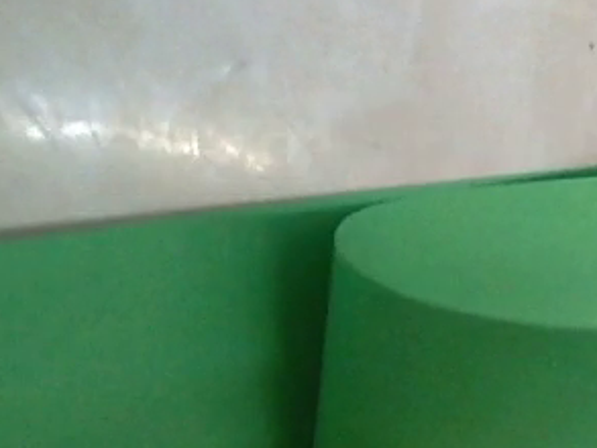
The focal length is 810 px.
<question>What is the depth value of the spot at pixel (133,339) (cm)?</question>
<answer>6.1 cm</answer>
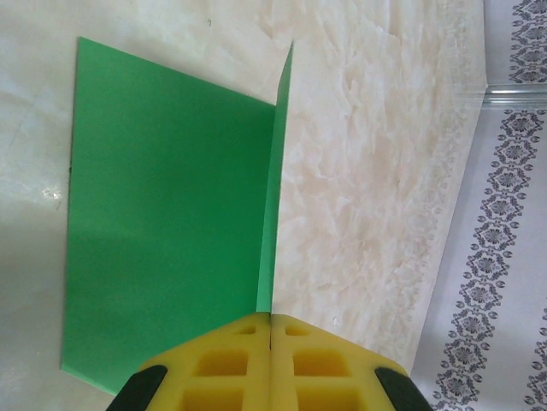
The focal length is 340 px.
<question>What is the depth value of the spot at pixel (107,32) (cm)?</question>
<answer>9.8 cm</answer>
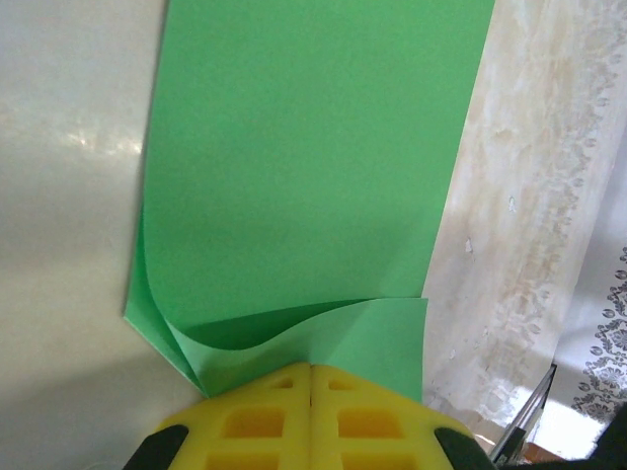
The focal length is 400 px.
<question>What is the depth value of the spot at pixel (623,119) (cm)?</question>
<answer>47.1 cm</answer>
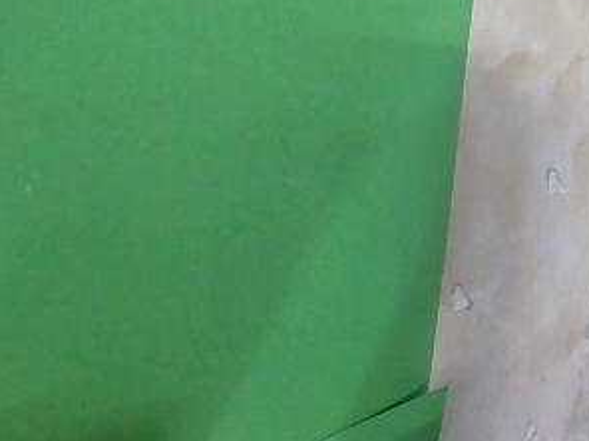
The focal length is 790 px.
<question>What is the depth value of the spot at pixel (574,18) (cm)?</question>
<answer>18.9 cm</answer>
